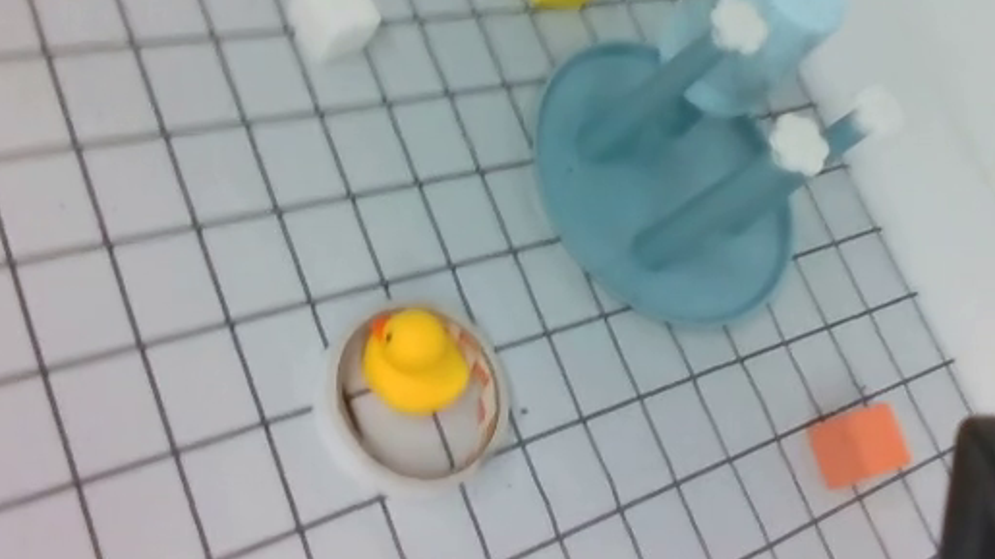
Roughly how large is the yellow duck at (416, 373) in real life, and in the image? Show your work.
Actual size ~ 4.9 cm
Endpoints: (416, 308), (416, 412)
Size in the image = 412 - 308 = 104 px
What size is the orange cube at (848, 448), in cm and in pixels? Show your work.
Actual size ~ 5.0 cm
Endpoints: (816, 459), (900, 431)
Size in the image = sqrt((900 - 816)**2 + (459 - 431)**2) = 89 px
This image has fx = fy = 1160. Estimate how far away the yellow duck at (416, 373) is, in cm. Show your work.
Depth = focal length * actual size / size in the image = 1160 * 4.9 / 104 = 54.7 cm
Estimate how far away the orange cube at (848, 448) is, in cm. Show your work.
Depth = focal length * actual size / size in the image = 1160 * 5.0 / 89 = 65.2 cm
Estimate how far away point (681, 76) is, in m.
0.619
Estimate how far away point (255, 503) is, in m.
0.505
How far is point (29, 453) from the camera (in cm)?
47.0
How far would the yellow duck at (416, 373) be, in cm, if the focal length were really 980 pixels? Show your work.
Depth = focal length * actual size / size in the image = 980 * 4.9 / 104 = 46.2 cm
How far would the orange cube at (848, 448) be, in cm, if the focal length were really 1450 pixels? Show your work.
Depth = focal length * actual size / size in the image = 1450 * 5.0 / 89 = 81.5 cm
